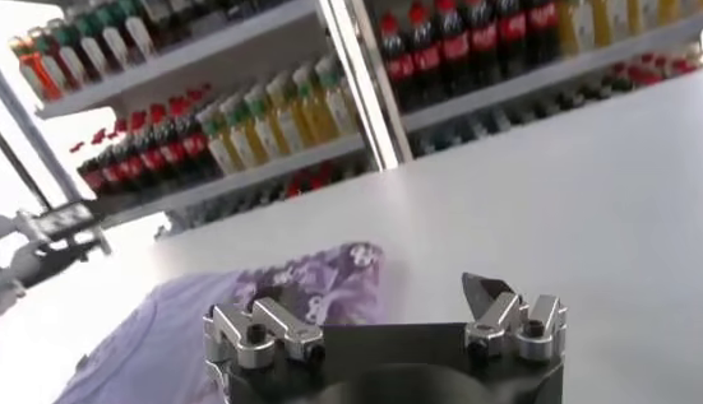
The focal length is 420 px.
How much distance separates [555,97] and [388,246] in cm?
101.9

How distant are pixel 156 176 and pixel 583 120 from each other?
3.753ft

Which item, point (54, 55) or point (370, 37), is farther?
point (54, 55)

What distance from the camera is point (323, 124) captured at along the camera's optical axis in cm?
114.1

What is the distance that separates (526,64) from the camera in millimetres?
1018

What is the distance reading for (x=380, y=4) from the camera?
1261 millimetres

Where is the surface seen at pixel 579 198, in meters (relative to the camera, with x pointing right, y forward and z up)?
(0.203, 0.366, 0.003)

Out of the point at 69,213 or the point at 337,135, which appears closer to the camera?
the point at 69,213

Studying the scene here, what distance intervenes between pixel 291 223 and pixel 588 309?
373 millimetres

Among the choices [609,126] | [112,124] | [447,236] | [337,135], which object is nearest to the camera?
[447,236]

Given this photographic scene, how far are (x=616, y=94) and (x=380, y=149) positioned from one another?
2.059 ft

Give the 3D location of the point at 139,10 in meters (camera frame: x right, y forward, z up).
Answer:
(-0.551, 1.117, 0.499)

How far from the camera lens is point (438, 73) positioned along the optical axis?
3.439 ft

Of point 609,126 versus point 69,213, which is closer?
point 69,213

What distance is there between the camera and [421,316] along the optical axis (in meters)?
0.311

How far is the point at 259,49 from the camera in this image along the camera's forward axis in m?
1.391

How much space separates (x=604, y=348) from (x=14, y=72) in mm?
2374

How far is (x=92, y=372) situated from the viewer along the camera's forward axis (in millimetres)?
412

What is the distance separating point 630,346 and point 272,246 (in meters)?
0.382

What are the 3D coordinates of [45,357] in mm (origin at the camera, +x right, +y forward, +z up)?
(-338, 483, -172)

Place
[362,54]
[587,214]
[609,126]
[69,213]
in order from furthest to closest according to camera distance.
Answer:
1. [362,54]
2. [609,126]
3. [587,214]
4. [69,213]

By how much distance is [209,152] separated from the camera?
1220 millimetres

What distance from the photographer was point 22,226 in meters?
0.283
